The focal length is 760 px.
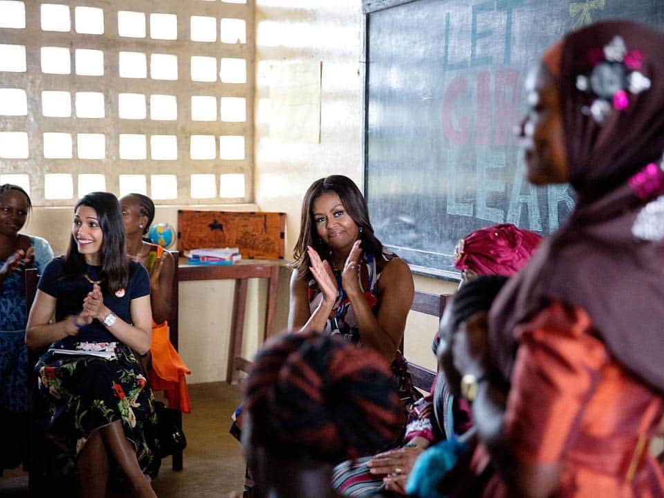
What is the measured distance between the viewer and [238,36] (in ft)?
17.5

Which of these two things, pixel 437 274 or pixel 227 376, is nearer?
pixel 437 274

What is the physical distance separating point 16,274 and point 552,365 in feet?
11.3

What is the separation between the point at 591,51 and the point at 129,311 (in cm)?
258

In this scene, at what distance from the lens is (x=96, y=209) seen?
3186 millimetres

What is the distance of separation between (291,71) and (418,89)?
1.50 meters

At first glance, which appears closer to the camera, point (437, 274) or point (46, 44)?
point (437, 274)

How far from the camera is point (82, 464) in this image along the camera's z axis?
297 cm

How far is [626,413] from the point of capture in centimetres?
94

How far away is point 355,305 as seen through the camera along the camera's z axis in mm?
2594

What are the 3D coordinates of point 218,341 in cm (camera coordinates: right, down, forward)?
(-80, 65, 536)

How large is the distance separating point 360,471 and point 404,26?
234cm

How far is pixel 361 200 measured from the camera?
286cm

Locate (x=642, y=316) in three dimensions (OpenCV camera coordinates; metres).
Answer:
(0.37, 0.08, 0.91)

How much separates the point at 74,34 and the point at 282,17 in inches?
52.4

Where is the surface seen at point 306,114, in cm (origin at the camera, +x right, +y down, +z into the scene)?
(-16, -84, 475)

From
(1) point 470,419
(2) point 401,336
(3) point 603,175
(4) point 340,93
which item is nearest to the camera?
(3) point 603,175

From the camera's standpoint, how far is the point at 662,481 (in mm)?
1052

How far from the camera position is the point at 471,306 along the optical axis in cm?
114

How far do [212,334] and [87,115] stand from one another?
1.69 m

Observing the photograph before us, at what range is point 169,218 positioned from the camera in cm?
514

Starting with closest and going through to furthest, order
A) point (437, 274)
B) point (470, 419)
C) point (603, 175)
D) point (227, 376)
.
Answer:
point (603, 175), point (470, 419), point (437, 274), point (227, 376)
